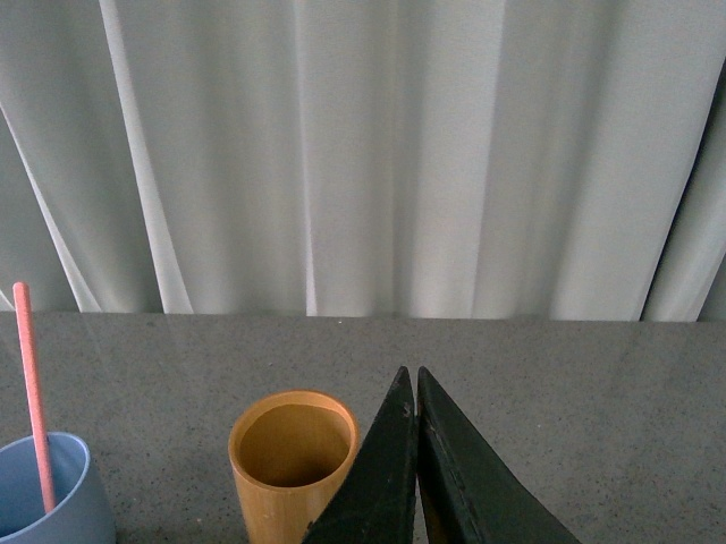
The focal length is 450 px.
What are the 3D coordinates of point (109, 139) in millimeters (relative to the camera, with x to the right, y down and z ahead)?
(-305, -166, 536)

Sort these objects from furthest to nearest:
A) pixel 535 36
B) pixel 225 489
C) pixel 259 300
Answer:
1. pixel 259 300
2. pixel 535 36
3. pixel 225 489

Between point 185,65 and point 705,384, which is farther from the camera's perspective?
point 705,384

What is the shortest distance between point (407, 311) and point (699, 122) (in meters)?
0.40

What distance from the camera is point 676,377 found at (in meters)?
0.51

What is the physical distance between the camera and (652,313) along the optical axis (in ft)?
2.01

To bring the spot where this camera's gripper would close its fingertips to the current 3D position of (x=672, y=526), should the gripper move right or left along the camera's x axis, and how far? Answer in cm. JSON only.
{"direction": "right", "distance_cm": 24.2}

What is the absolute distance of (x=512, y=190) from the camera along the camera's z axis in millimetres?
513

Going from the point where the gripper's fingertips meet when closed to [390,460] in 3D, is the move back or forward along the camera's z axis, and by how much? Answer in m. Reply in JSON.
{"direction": "back", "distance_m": 0.030}

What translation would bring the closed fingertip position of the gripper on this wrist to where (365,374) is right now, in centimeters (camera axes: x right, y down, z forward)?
(-0.5, 8.8, 41.8)

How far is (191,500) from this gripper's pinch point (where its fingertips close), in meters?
0.36

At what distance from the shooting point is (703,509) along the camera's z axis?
37.4 cm

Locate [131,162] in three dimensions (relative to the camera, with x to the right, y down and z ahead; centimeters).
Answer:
(-28.6, -14.2, 55.1)

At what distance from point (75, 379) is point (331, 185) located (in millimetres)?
371

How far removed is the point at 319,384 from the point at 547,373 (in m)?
0.26

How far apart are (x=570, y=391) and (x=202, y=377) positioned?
1.351ft

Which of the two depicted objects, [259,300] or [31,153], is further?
[259,300]

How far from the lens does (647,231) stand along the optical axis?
54.3cm

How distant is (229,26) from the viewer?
1.511 feet

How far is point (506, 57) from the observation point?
0.43 m

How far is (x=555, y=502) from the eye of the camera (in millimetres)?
379

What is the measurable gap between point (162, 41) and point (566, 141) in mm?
437

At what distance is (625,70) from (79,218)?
636mm

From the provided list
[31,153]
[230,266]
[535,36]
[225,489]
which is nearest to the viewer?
[225,489]

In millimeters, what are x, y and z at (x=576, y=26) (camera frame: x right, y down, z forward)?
(210, -248, 440)

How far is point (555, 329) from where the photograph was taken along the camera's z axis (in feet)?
1.93

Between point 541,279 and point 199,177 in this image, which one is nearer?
point 199,177
